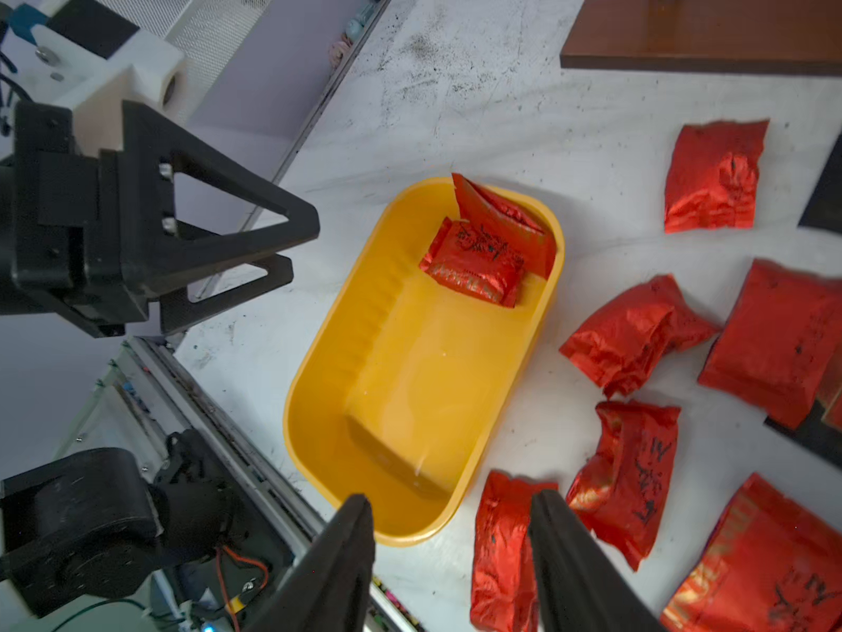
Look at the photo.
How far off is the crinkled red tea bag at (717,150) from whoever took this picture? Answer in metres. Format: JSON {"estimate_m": 0.255}
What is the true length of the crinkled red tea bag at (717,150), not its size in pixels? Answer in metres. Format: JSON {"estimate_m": 0.079}
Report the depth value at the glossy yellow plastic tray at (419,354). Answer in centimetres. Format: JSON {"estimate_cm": 32.6}
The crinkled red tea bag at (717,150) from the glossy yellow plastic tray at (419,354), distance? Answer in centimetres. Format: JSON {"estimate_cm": 27.4}
